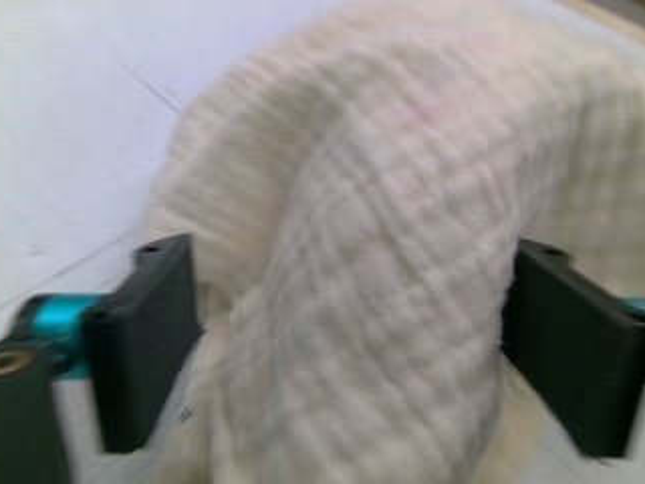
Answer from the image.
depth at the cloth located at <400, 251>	73 mm
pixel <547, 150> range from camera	89 mm
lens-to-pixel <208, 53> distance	216 mm
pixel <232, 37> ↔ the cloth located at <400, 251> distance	201 mm
